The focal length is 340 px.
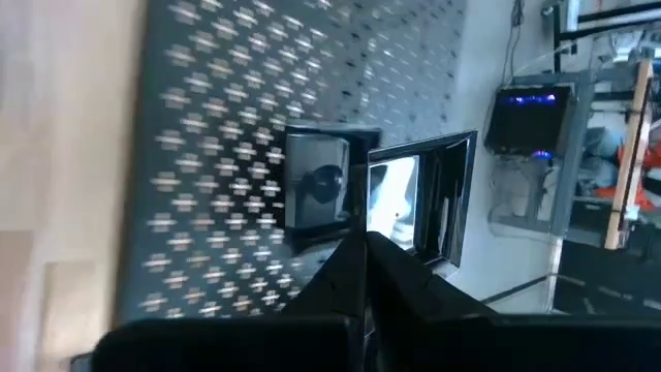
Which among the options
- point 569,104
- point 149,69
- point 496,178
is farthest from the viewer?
point 496,178

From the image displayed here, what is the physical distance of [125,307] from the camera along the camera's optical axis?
12.4 cm

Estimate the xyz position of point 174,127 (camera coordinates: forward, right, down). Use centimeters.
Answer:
(12.7, -6.2, -2.2)

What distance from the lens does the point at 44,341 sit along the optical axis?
217 mm

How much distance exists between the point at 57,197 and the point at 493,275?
3130 mm

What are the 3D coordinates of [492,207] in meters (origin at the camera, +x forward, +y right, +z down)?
(2.629, 1.214, 0.165)

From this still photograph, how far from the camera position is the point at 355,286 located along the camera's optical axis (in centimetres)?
6.9

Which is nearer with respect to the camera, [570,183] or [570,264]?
[570,183]

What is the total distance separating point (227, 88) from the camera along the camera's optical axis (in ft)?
0.46

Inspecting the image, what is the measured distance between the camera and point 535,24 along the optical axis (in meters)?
2.74

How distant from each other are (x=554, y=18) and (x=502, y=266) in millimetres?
2227

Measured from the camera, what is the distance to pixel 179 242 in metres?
0.13

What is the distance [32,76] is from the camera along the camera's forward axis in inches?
7.69

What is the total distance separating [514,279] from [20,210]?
3.71m

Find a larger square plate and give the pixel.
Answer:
(425, 202)

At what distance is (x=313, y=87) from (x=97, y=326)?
0.23m

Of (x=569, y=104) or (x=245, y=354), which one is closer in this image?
(x=245, y=354)

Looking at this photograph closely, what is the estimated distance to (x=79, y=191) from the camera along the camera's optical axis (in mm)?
218

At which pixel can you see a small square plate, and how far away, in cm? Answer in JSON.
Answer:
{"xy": [315, 186], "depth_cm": 17.6}
